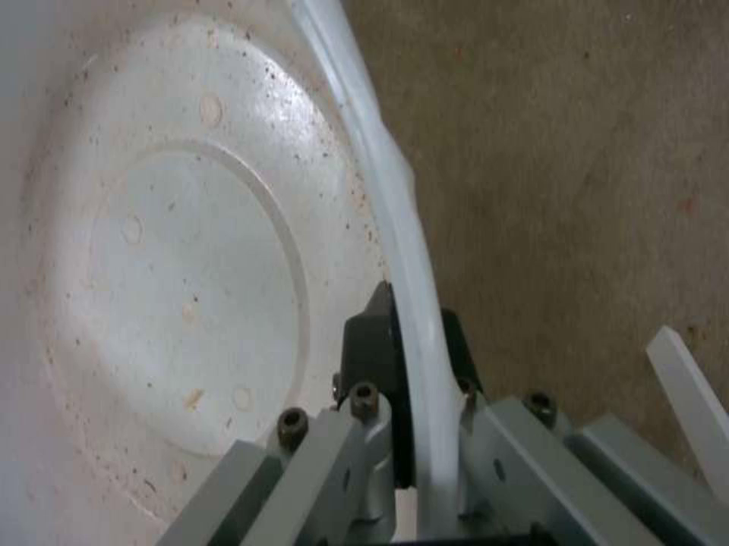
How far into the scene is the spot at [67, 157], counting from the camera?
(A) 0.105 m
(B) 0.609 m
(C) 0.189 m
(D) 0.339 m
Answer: C
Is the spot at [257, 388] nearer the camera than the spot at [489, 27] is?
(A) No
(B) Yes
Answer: B
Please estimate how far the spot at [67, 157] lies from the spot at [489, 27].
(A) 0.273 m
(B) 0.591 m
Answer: B
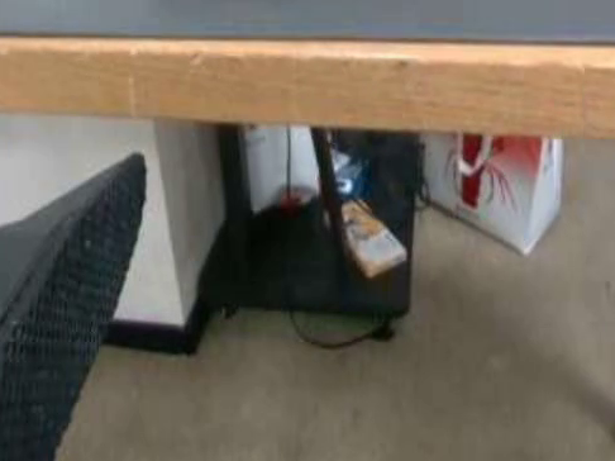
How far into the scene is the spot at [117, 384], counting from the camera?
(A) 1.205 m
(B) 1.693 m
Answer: A
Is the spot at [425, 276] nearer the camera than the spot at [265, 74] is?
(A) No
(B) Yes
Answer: A
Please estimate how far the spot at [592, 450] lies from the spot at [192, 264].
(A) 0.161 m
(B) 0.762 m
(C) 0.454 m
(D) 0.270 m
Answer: B
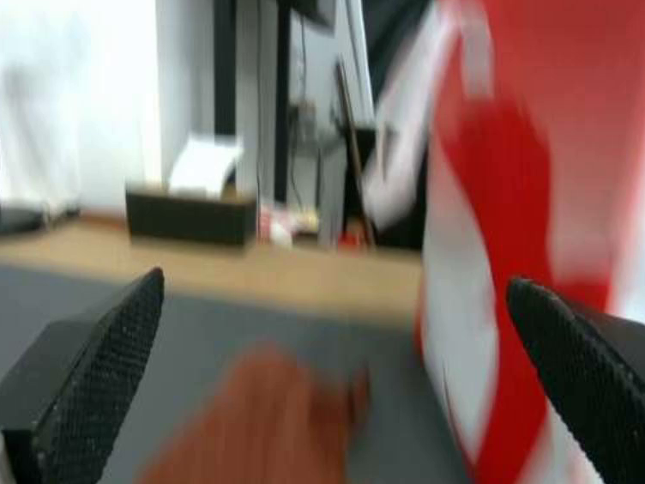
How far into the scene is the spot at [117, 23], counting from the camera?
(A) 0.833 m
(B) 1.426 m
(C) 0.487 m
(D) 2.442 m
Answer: A
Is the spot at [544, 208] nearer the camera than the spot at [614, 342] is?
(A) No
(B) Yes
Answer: A
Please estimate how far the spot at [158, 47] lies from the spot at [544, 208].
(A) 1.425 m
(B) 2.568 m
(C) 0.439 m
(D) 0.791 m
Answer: D
